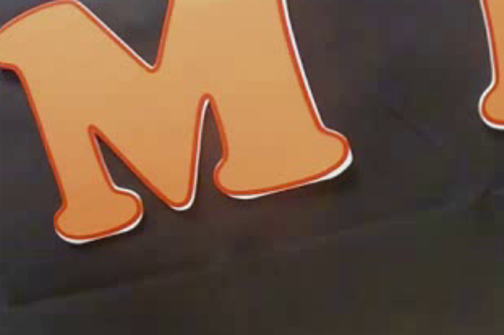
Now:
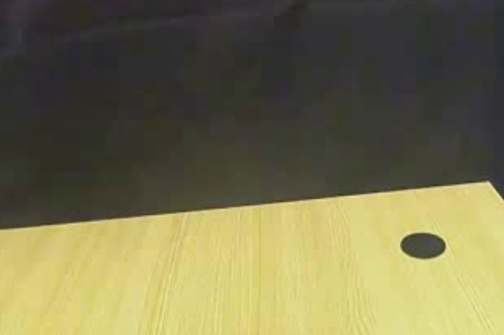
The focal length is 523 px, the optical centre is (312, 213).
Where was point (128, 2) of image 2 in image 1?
[331, 207]
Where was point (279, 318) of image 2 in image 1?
out of view
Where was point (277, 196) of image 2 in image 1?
out of view
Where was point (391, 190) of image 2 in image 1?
out of view
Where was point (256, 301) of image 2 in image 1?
out of view
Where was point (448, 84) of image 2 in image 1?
out of view
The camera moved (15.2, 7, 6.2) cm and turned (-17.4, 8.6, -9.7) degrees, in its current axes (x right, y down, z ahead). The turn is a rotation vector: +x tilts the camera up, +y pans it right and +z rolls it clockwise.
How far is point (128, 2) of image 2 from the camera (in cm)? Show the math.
In image 1: (331, 207)
Lens distortion: too large to triangulate
Estimated depth ≈ 49.8 cm
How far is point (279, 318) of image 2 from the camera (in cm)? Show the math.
In image 1: out of view, so can't triangulate
Estimated depth ≈ 52.2 cm
